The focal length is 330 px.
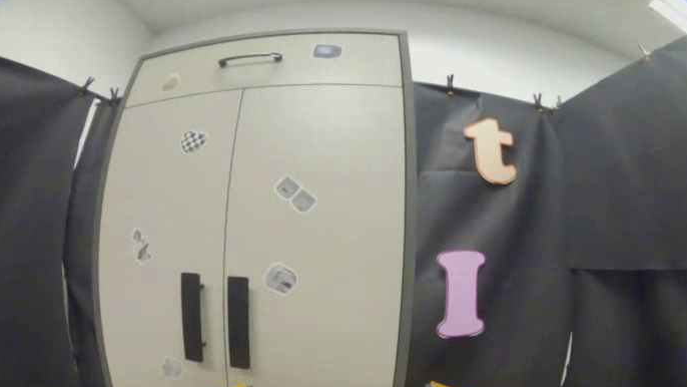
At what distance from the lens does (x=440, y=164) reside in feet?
3.644

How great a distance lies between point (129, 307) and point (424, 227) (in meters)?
0.879

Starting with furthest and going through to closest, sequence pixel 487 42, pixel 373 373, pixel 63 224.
pixel 487 42 → pixel 63 224 → pixel 373 373

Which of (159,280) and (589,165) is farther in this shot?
(589,165)

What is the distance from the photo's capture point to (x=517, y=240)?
3.360 ft

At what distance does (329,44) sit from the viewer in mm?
571

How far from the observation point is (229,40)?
1.933 ft

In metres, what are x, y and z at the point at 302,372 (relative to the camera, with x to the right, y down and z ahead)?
(-0.061, 0.295, 0.402)

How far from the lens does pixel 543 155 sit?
1.144 meters

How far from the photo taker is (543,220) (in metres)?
1.044

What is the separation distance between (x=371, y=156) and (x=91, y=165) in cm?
125.0

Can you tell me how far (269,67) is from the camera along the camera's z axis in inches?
21.95

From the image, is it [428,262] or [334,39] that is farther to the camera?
[428,262]

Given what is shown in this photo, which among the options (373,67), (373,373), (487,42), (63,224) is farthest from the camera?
(487,42)

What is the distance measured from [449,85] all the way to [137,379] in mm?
1469

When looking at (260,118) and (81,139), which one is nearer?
(260,118)

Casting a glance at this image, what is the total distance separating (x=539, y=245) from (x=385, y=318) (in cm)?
88.4

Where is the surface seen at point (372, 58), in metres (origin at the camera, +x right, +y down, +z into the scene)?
(0.053, -0.290, 0.554)

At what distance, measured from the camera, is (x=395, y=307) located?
1.389ft

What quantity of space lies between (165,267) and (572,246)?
1.277 meters

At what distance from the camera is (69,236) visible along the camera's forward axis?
943 mm

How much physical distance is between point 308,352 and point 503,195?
95.5 centimetres

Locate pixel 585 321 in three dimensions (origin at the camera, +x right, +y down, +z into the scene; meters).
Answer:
(0.884, 0.447, 0.829)
